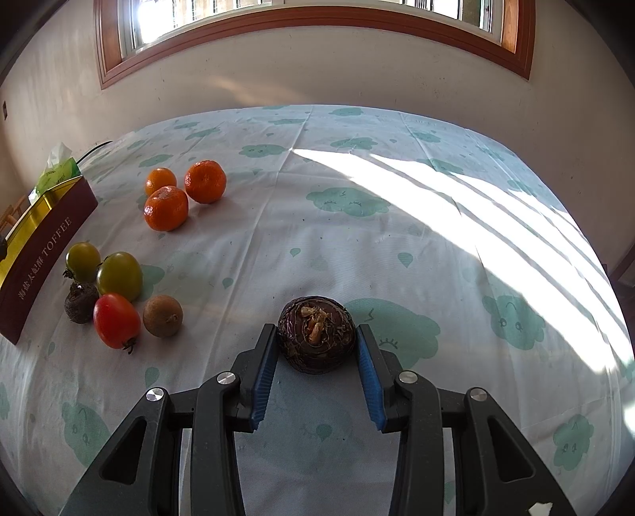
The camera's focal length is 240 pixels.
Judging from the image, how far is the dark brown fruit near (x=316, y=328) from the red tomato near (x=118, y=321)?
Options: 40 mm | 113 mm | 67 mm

113 mm

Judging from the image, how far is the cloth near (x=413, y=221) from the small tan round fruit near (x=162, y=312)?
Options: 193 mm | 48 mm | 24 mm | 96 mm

193 mm

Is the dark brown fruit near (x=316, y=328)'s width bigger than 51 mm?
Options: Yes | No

No

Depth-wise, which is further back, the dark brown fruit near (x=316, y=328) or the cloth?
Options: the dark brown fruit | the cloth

the cloth

